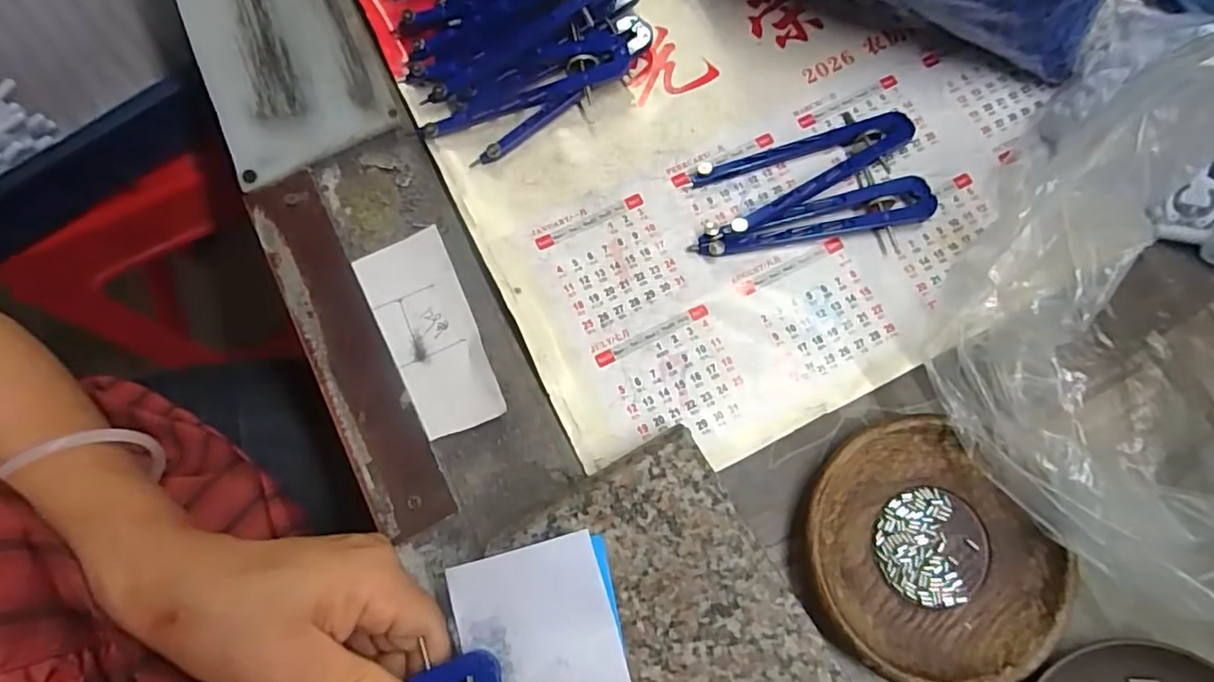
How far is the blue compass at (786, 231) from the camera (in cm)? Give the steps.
Endpoints: (687, 248), (938, 204)
Actual span ~ 13.3 cm
Span in the image = sqrt((938 - 687)**2 + (248 - 204)**2) = 255 px
Focal length ~ 610 px
Depth = focal length * actual span / span in the image = 610 * 13.3 / 255 = 31.8 cm
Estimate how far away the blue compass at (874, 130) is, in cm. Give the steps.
Endpoints: (693, 186), (913, 124)
Actual span ~ 12.3 cm
Span in the image = sqrt((913 - 693)**2 + (186 - 124)**2) = 229 px
Depth = focal length * actual span / span in the image = 610 * 12.3 / 229 = 32.8 cm
